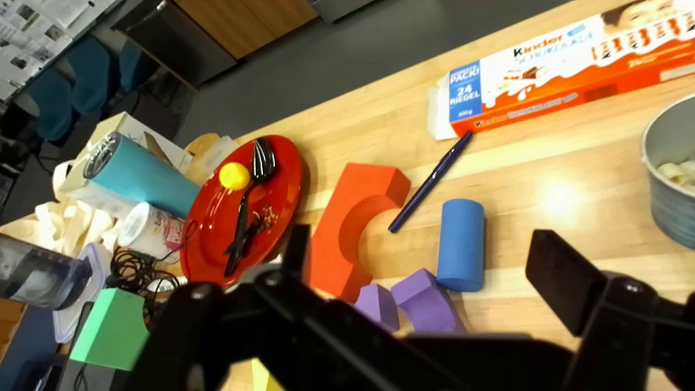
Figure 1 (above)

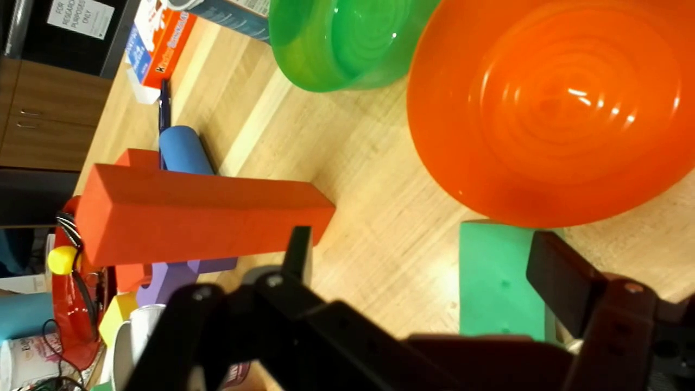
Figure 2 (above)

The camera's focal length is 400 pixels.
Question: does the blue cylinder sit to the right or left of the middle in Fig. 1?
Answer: Right

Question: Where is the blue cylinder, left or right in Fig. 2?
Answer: Left

